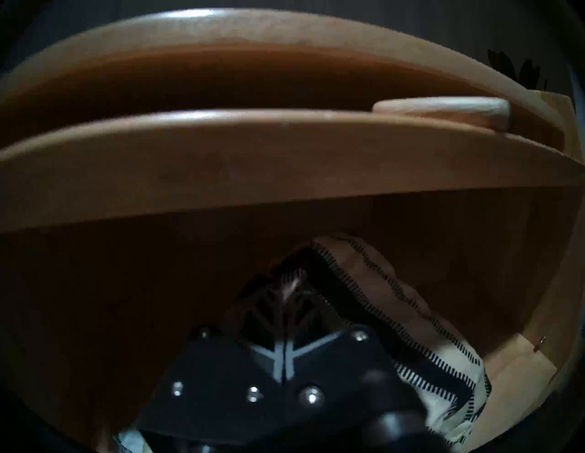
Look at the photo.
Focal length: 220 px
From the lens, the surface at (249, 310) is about 9.2 cm away.
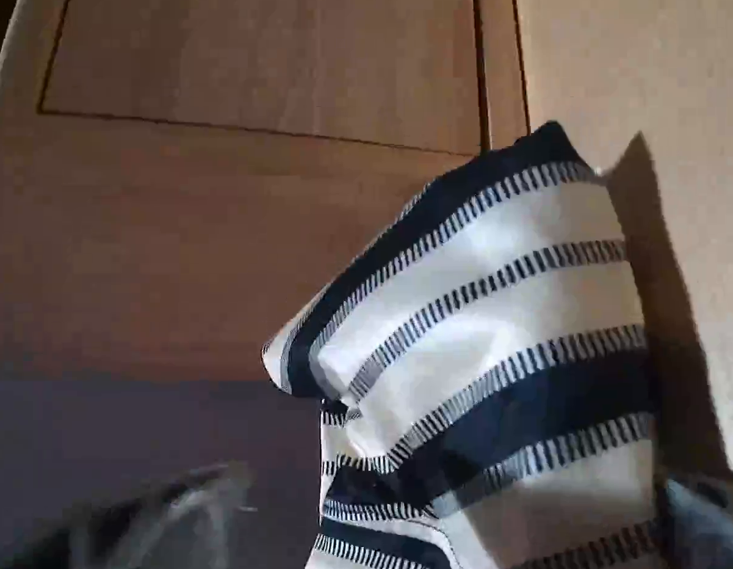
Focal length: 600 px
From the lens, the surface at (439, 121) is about 19.5 cm away.
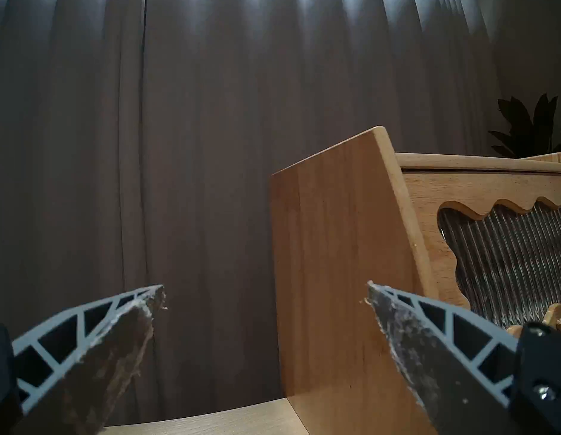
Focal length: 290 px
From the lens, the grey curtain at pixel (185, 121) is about 97.5 cm away.
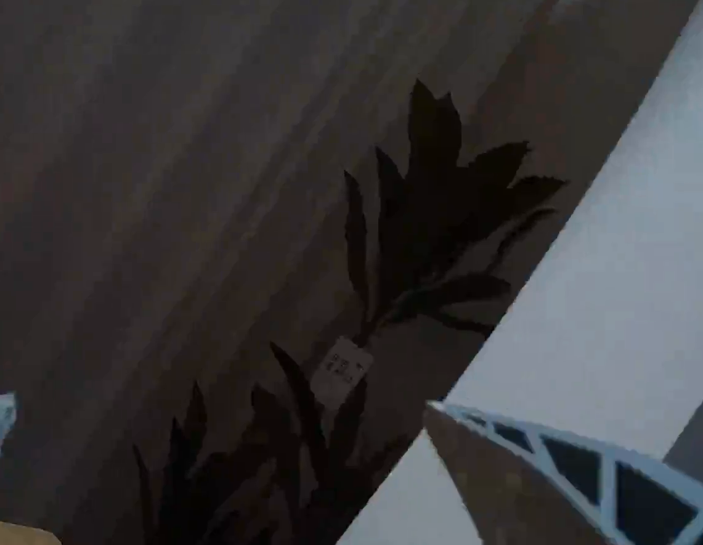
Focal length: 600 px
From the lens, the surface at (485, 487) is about 9.6 cm away.
